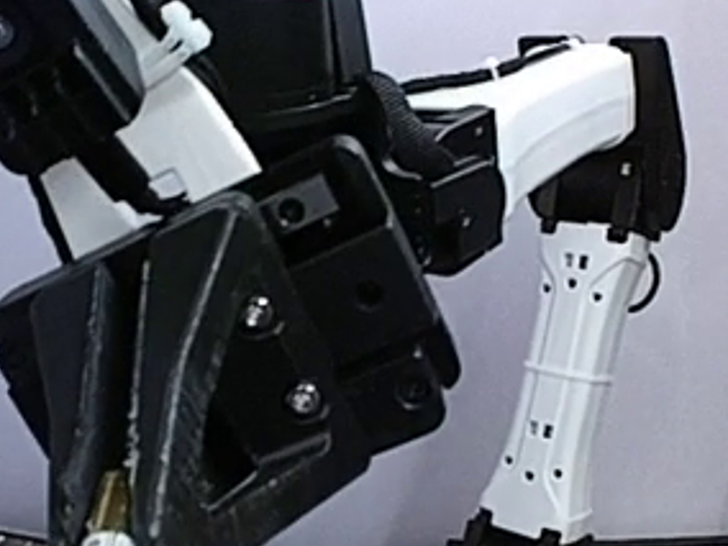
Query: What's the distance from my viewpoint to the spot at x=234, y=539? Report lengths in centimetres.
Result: 14.4 cm
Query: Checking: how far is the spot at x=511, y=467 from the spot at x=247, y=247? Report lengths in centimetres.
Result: 40.3 cm
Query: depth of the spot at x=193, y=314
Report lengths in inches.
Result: 6.1 in
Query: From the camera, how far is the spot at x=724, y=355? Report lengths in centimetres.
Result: 75.1 cm
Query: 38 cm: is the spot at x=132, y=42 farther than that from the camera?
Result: no
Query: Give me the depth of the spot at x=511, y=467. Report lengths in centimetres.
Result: 53.9 cm
